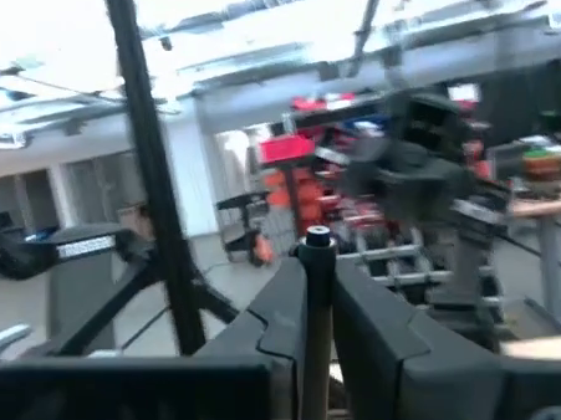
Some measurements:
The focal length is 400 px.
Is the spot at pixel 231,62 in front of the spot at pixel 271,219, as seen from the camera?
Nope

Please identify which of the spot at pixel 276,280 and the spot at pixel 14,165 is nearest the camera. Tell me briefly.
The spot at pixel 276,280, by the look of it.

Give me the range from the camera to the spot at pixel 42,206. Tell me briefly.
Looks like 4.70 m.

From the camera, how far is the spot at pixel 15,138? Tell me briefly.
4.66 m or so.

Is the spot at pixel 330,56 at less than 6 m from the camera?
Yep

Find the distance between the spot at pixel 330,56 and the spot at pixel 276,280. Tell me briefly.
approx 4.85 m

